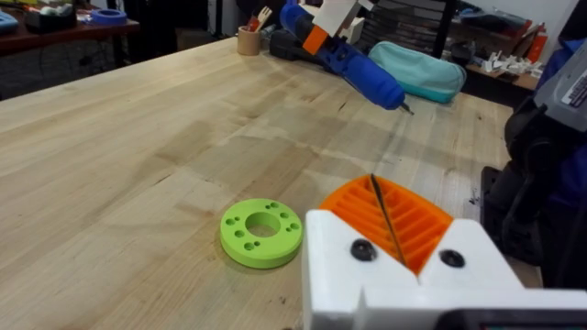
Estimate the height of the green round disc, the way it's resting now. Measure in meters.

0.020 meters

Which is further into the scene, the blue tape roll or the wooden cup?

The blue tape roll

